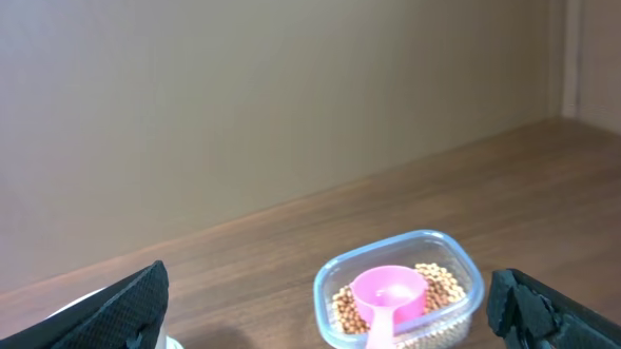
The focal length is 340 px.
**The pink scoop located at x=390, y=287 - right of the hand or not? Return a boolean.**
true

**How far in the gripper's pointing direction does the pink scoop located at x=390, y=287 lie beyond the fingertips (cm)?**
20.9 cm

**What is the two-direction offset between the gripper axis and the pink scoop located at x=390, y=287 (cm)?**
6.0 cm right; 21.1 cm down

